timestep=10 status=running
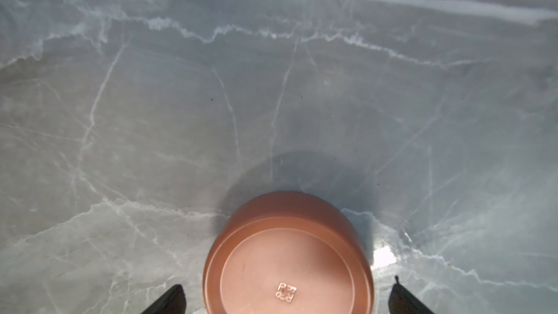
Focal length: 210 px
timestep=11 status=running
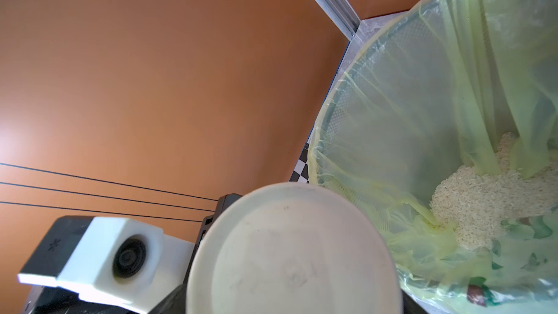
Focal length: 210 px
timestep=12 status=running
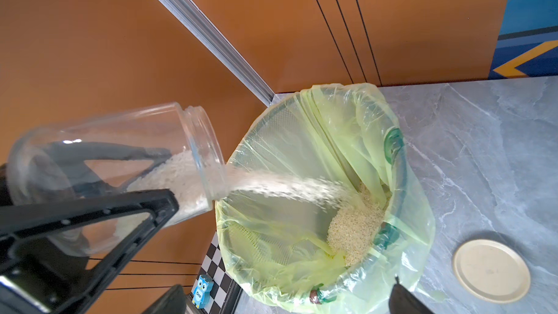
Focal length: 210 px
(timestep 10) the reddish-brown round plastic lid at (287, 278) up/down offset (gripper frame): 0.5cm up
